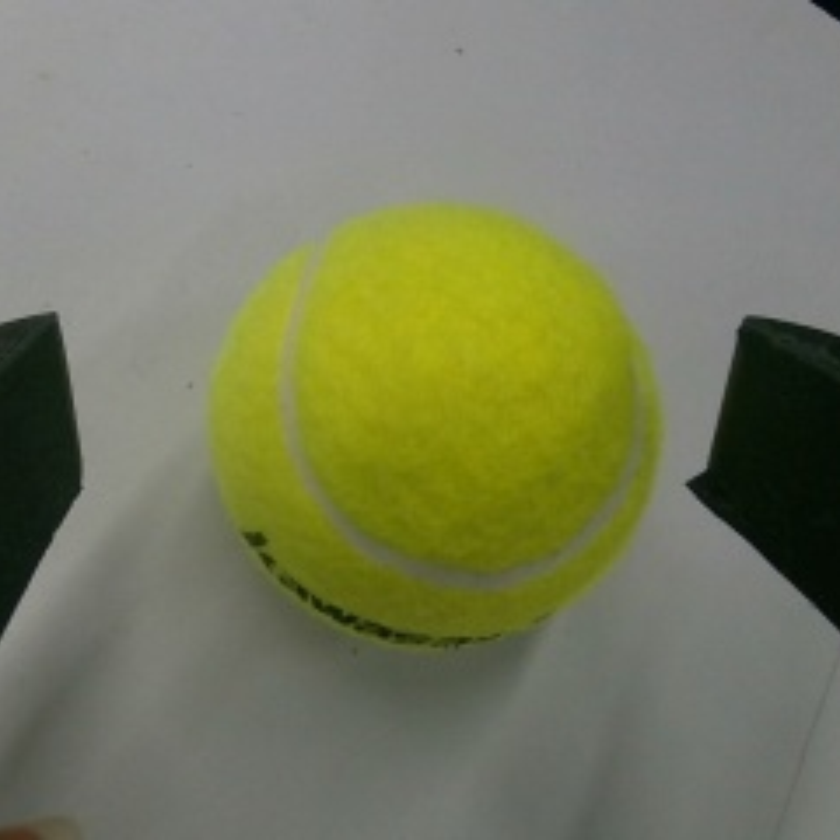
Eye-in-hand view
Width across the tennis ball, please. Tell me briefly. 0.058 m or so.
Guess how far the tennis ball is from the lens. Tell me briefly. About 0.087 m.
